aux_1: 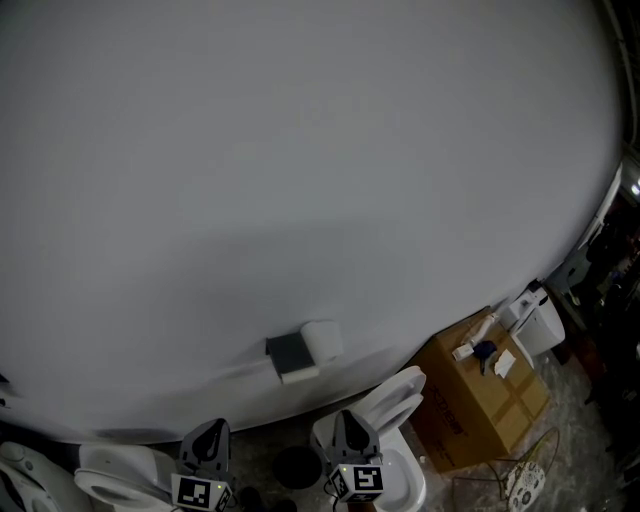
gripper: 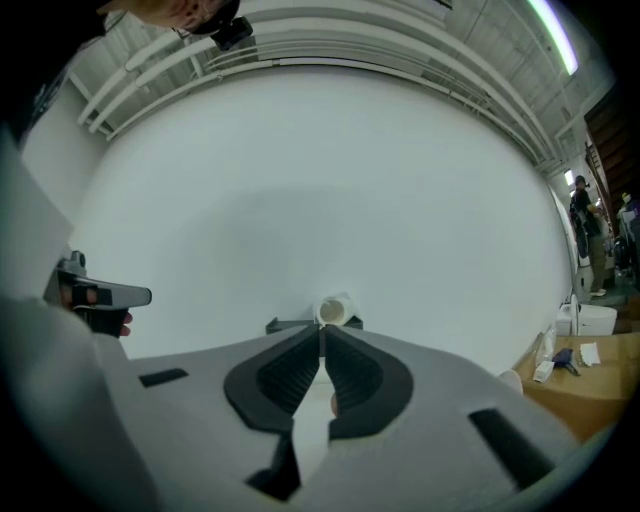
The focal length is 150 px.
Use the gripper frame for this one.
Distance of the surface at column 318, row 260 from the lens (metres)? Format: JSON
{"result_m": 0.331}
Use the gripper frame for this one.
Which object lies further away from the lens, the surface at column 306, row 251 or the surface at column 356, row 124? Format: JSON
{"result": "surface at column 356, row 124"}
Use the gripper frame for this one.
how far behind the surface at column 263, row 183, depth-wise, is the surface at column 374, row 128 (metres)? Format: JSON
{"result_m": 0.091}
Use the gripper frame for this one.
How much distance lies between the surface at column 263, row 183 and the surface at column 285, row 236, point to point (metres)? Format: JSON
{"result_m": 0.174}
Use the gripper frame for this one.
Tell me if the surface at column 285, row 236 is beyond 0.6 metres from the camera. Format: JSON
{"result": false}
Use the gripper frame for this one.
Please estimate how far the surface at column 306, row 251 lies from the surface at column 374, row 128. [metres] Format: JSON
{"result_m": 0.555}
